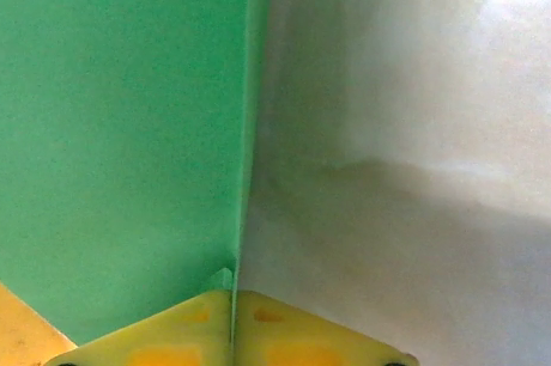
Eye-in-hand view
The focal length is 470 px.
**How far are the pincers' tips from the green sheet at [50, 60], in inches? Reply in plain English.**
From the fingertips, the distance to the green sheet at [50, 60] comes to 2.3 inches.

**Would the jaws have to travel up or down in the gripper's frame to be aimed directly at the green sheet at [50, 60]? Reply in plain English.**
In the gripper frame, pointing straight at the green sheet at [50, 60] requires the gripper to move up.

